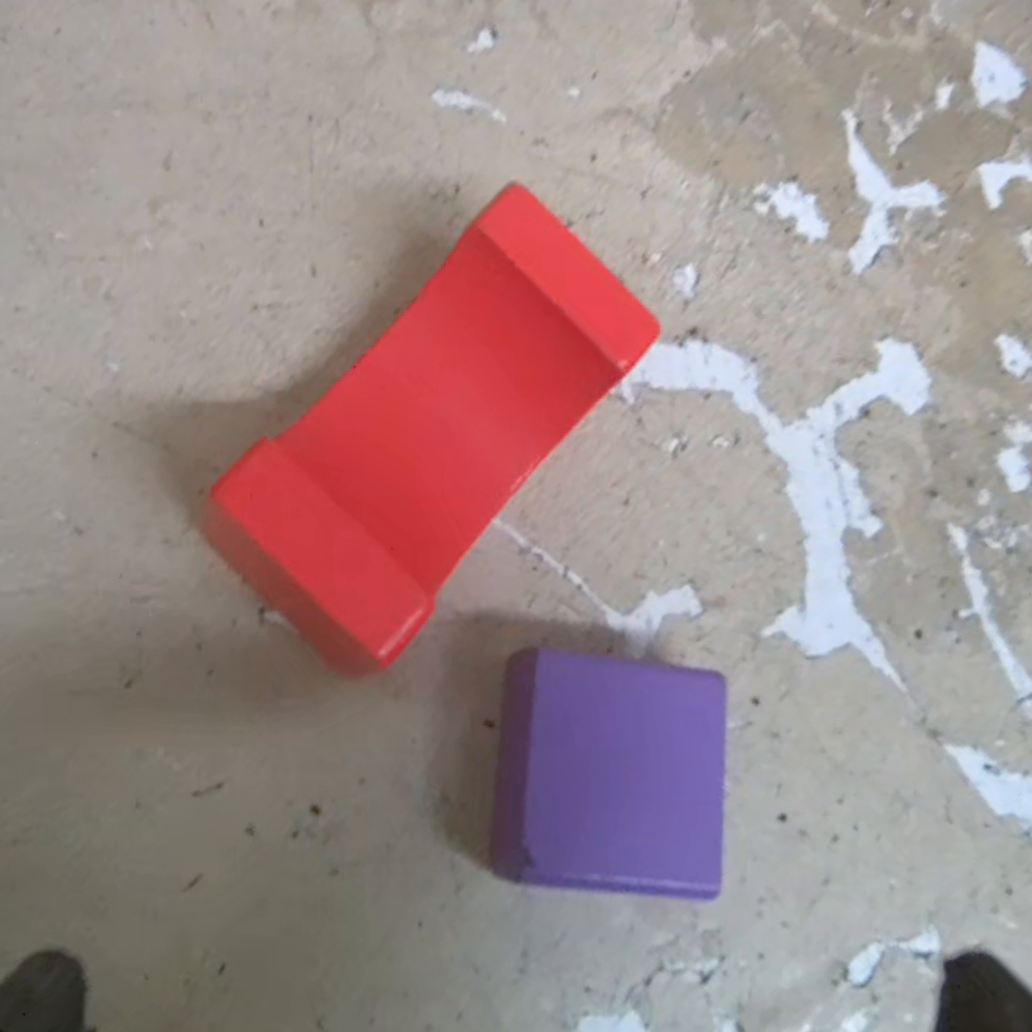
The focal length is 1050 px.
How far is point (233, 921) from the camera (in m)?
0.141
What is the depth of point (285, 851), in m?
0.145
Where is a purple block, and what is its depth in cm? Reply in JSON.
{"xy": [609, 773], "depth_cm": 14.5}
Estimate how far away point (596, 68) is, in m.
0.196
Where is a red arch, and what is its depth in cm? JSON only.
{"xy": [429, 424], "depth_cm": 15.4}
